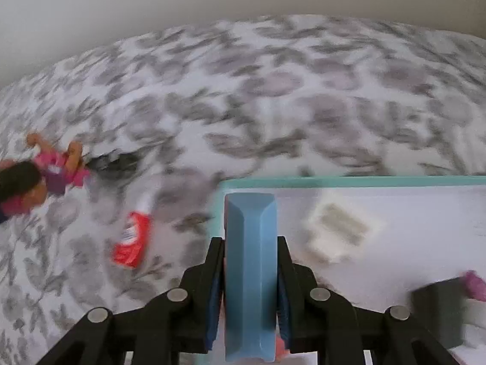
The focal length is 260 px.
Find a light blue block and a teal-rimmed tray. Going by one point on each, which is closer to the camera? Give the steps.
Light blue block: pixel (251, 260), depth ≈ 9.0 cm
Teal-rimmed tray: pixel (368, 179), depth ≈ 18.8 cm
Compare the depths: 9.0 < 18.8
Closer to the camera: light blue block
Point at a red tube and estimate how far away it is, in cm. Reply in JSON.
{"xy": [132, 238], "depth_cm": 21.7}
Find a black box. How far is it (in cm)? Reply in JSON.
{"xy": [439, 307], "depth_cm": 11.9}
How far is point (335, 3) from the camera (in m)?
0.339
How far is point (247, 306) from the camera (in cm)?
8.7
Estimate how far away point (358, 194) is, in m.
0.205
